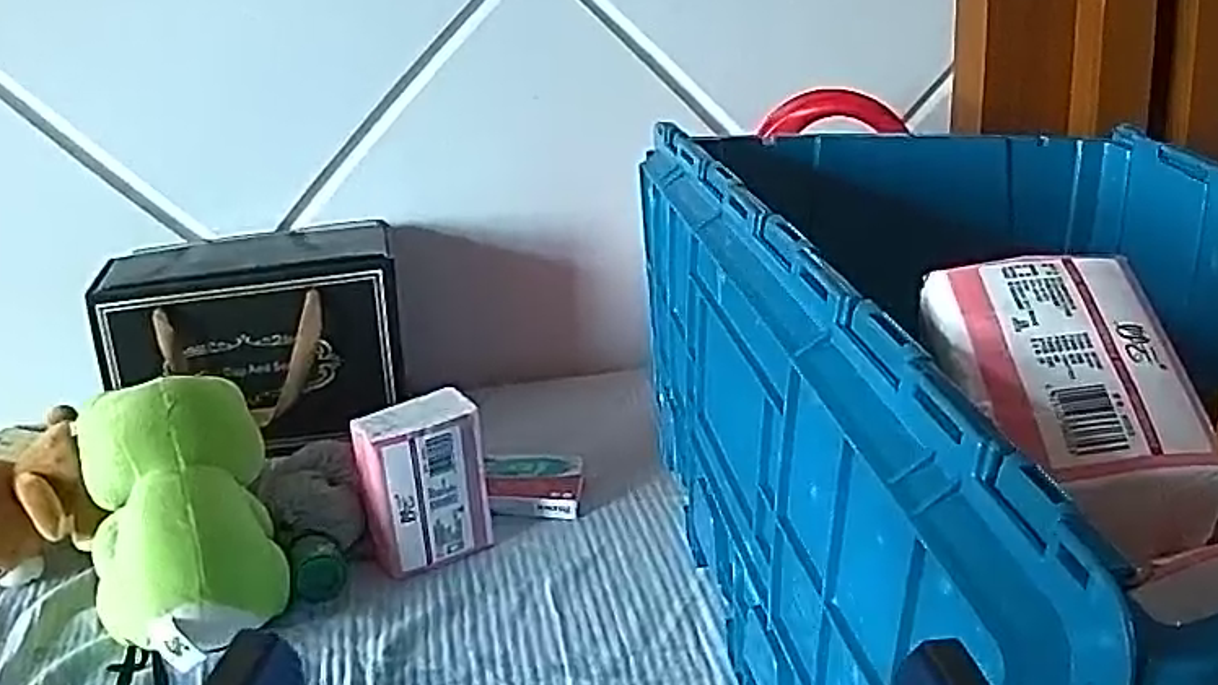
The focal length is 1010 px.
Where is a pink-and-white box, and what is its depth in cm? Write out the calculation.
Position in the image: (414, 449)
Endpoints: (408, 400), (442, 563)
Size in pixels = sqrt((442 - 408)**2 + (563 - 400)**2) = 167 px
True size ~ 12.6 cm
Depth = focal length * true size / size in pixels = 1010 * 12.6 / 167 = 76.2 cm
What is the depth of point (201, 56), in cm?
85.6
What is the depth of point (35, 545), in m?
0.69
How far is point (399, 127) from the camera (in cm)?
92.9
